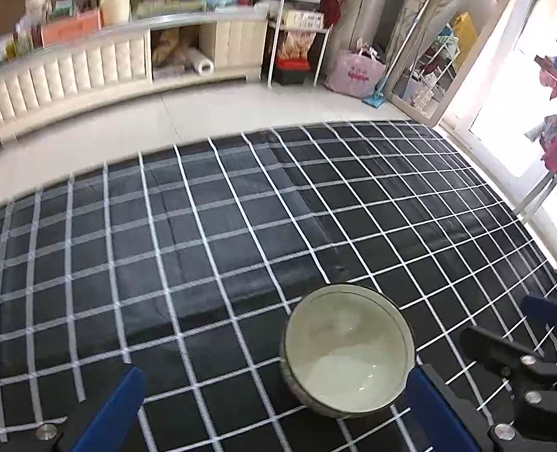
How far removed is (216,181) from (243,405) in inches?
9.65

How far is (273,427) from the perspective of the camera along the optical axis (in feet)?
0.633

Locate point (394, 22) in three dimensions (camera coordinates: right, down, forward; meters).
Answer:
(0.651, -1.199, 1.412)

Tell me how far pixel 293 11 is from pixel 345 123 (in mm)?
1095

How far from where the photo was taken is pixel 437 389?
3.06 inches

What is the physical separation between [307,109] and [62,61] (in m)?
1.123

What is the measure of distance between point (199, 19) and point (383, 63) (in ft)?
3.186

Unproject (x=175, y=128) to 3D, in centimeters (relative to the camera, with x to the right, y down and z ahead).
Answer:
(-39.8, -39.5, 113.9)

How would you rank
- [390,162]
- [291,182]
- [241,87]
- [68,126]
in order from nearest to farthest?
[291,182]
[390,162]
[68,126]
[241,87]

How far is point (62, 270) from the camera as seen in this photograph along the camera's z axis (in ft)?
0.816

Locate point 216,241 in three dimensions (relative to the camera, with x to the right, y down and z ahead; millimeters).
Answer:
(-60, 14, 298)

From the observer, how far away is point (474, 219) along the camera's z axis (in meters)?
0.398

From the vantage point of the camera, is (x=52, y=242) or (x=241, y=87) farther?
(x=241, y=87)

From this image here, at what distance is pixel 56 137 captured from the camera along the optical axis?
104.4 centimetres

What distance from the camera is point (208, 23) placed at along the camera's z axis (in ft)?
4.063

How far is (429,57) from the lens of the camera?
5.957 ft

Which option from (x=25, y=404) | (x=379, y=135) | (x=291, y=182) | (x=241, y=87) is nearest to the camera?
(x=25, y=404)

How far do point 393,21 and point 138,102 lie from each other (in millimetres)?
1429

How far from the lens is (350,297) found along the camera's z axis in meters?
0.227

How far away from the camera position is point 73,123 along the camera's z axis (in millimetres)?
1116

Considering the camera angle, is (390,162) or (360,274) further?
(390,162)

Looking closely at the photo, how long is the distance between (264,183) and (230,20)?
124.7 centimetres

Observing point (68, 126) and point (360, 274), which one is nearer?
point (360, 274)
